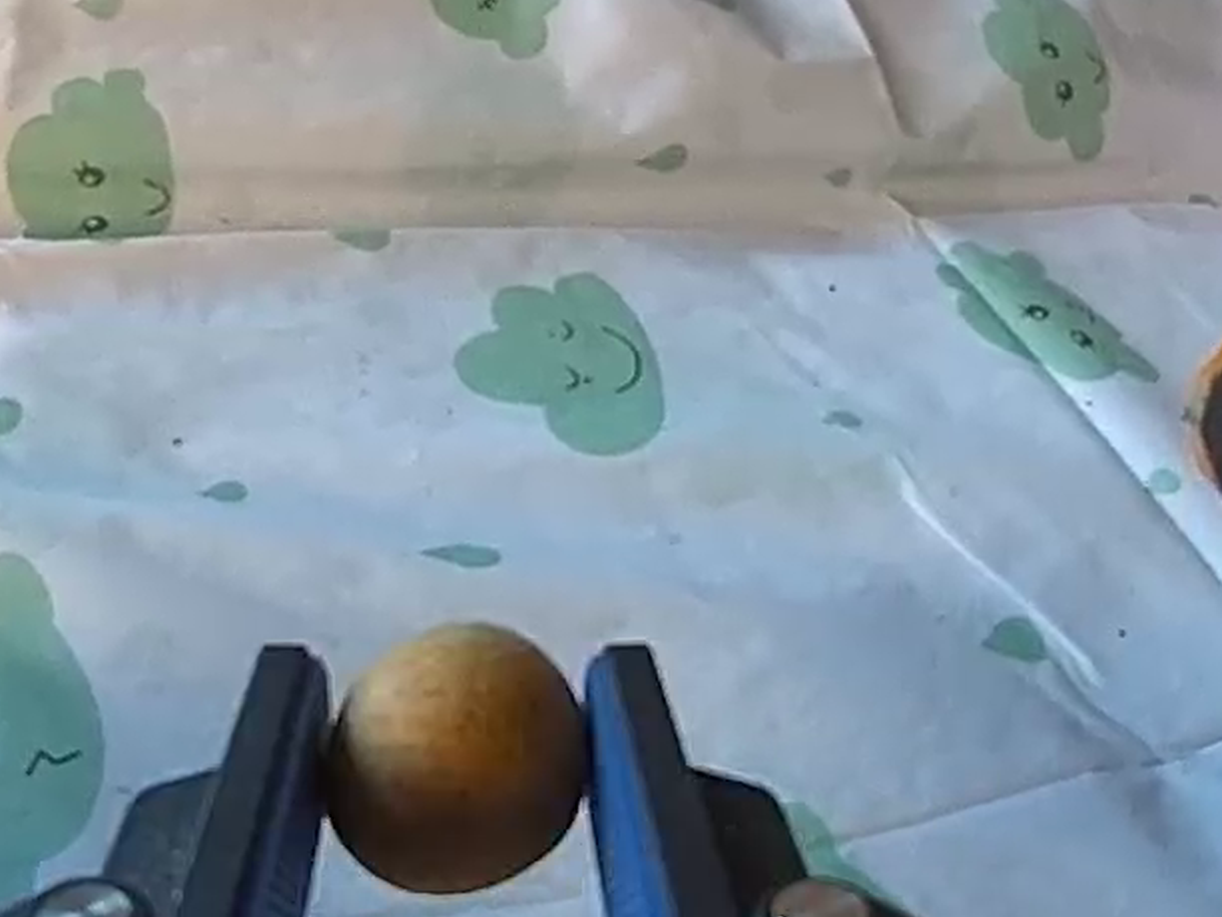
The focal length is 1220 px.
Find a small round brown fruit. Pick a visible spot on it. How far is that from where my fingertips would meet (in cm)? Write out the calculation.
Where the fingertips would meet: pixel (449, 693), depth ≈ 13.1 cm
Small round brown fruit: pixel (459, 742), depth ≈ 10.5 cm
Forward = object depth - fingertip depth = 10.5 - 13.1 = -2.6 cm
Right of the fingertips ≈ 0.1 cm
Down from the fingertips ≈ -0.2 cm
Distance = sqrt(forward^2 + right^2 + down^2) = sqrt((-2.6)^2 + 0.1^2 + (-0.2)^2) = 2.6 cm
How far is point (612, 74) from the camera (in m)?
0.319
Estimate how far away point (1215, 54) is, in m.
0.358
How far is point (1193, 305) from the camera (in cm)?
29.3
